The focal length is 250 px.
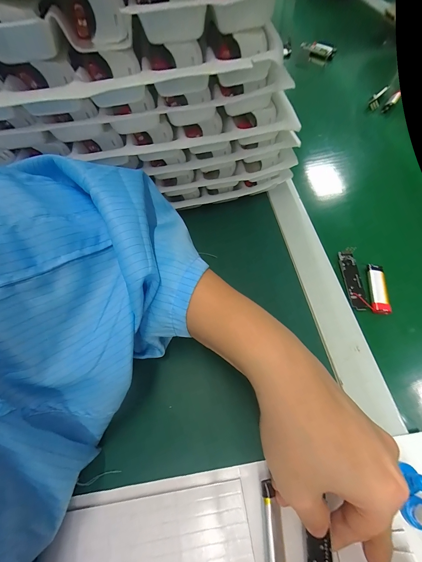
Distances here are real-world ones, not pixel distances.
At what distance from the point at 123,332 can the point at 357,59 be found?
2.885ft

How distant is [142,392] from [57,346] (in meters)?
0.094

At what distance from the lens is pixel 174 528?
0.176 meters

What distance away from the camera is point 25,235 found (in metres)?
0.152

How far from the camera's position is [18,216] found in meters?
0.151

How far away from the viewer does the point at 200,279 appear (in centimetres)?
17.7

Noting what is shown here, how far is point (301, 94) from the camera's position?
679 millimetres

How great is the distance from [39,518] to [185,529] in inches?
3.76

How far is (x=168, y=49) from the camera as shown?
7.15 inches

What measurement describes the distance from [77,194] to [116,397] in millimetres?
153

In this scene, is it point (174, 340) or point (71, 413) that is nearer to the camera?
point (71, 413)

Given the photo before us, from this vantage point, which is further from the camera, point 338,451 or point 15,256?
point 15,256

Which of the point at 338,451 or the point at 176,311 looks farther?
the point at 176,311

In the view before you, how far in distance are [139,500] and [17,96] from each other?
300 millimetres

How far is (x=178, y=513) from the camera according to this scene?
0.180 metres

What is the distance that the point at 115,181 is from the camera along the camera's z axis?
0.178m

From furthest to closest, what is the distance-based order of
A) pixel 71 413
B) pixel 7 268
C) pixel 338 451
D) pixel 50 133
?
1. pixel 50 133
2. pixel 71 413
3. pixel 7 268
4. pixel 338 451

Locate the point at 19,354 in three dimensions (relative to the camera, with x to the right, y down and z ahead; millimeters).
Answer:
(-113, 44, 147)

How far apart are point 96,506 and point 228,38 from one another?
1.184ft

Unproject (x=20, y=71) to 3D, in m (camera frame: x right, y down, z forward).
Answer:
(-0.139, -0.153, 0.182)

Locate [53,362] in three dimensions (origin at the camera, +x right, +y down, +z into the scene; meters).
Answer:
(-0.100, 0.052, 0.158)

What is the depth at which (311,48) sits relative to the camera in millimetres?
520

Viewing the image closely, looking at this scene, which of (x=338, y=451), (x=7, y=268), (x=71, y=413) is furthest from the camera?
(x=71, y=413)
